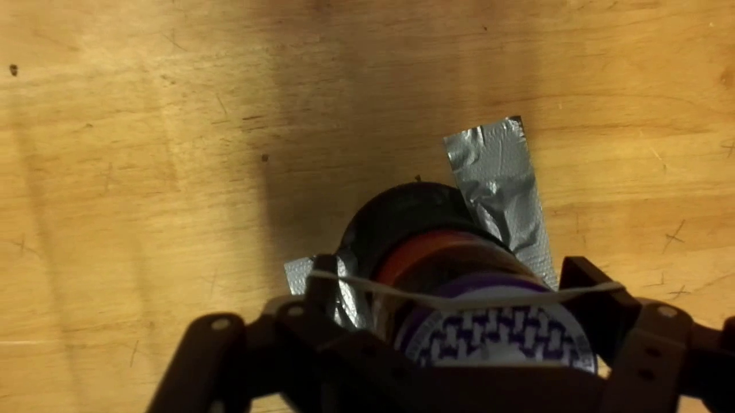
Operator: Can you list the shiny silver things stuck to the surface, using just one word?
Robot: Tape
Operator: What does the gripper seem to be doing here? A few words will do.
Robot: Gripping or handling a round container
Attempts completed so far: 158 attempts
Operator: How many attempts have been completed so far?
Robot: So far, 158 attempts have been completed.
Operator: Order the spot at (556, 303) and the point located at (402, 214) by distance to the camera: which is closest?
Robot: The spot at (556, 303)
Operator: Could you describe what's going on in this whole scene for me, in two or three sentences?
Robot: A dark gripper with a pale band stretched across its fingers is reaching around a container with a purple and white patterned top. The container sits by a round black base, with strips of silver tape beside it. Underneath is a scratched, light wooden surface.
